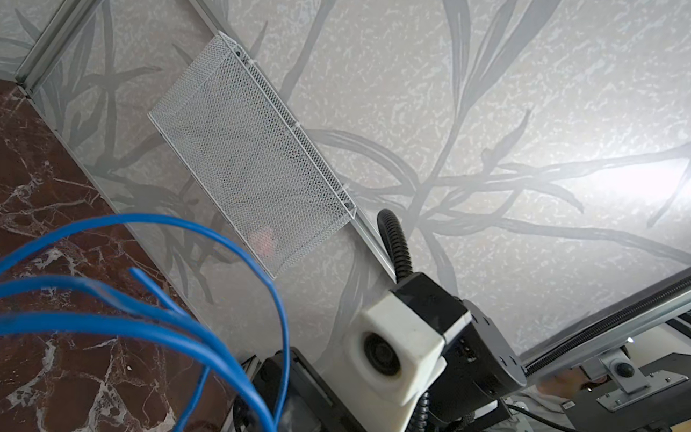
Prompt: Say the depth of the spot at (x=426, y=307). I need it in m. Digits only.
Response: 0.161

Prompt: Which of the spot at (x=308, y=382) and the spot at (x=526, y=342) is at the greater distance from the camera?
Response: spot at (x=526, y=342)

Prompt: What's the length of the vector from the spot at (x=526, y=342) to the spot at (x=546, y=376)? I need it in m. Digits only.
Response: 0.061

